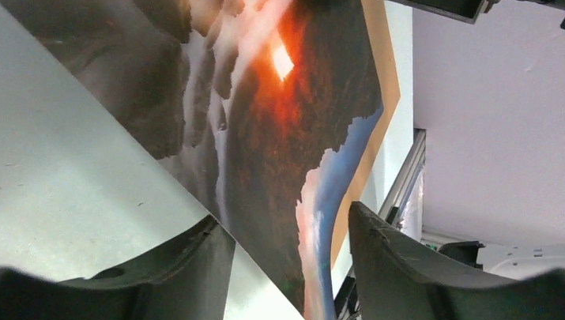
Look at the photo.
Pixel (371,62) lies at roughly 377 mm from the camera.
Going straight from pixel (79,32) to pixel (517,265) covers 466 mm.
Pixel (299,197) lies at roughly 281 mm from the camera.
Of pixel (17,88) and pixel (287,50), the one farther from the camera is pixel (287,50).
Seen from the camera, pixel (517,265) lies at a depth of 383 mm.
